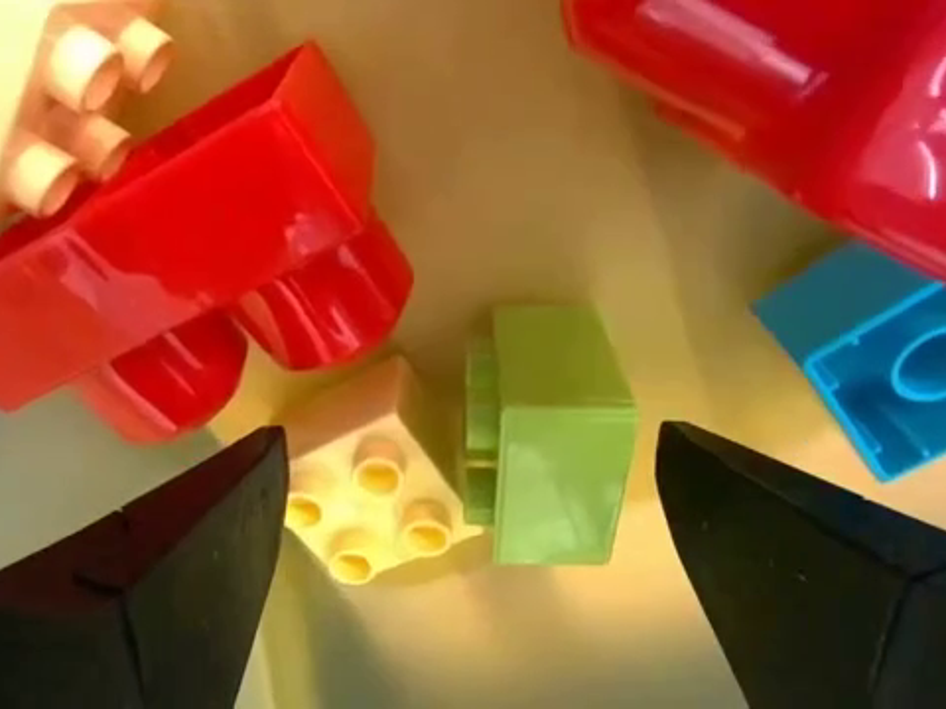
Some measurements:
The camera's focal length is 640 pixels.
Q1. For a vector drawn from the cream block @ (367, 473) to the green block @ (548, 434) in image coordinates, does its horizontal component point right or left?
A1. right

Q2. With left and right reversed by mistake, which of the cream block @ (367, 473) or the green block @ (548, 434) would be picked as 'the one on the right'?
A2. the cream block

